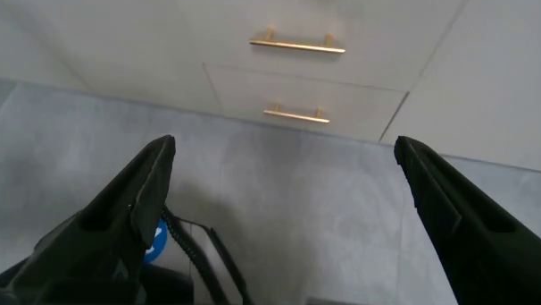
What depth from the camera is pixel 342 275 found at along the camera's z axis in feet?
2.27

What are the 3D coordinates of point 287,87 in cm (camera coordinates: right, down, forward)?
(3.5, -13.9, 61.8)

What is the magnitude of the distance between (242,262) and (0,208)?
0.74 meters

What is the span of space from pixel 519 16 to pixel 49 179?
1.11 m

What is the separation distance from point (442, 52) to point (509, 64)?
0.323ft

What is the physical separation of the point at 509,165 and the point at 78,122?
1.23 m

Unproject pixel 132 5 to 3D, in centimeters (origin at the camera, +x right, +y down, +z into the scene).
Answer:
(-23.8, -25.3, 49.1)

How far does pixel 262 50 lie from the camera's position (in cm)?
52.5

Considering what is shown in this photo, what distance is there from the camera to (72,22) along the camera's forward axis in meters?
0.57

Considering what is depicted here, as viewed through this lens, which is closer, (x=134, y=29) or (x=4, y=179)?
(x=134, y=29)

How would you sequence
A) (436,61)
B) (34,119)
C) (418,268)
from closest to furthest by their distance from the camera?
(436,61), (418,268), (34,119)

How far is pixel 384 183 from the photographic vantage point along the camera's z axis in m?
0.75

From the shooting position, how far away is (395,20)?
40.5 centimetres

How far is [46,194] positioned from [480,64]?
1082mm

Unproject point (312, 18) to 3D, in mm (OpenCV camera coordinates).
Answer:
(63, -201, 434)

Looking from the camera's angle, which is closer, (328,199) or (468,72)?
(468,72)

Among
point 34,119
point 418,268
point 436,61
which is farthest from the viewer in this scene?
point 34,119

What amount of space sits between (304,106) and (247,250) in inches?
15.27

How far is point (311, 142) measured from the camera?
804mm

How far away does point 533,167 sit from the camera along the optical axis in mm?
692

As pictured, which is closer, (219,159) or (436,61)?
(436,61)

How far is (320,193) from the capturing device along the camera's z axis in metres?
0.76

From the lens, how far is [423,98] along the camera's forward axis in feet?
1.81
